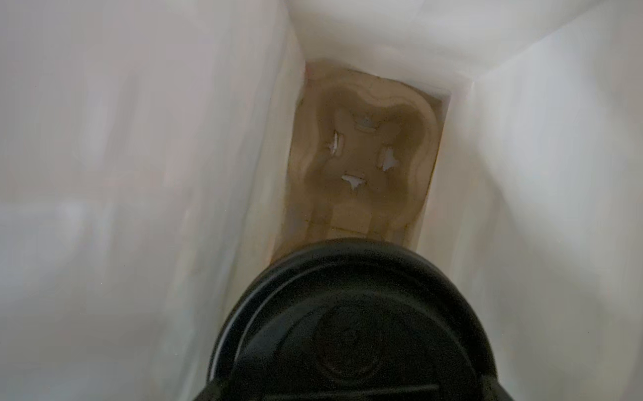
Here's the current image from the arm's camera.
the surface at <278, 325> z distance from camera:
8 centimeters.
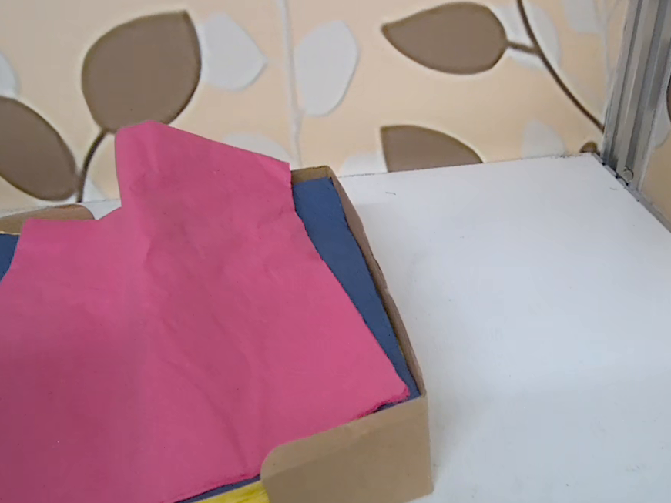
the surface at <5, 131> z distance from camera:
50 centimeters.
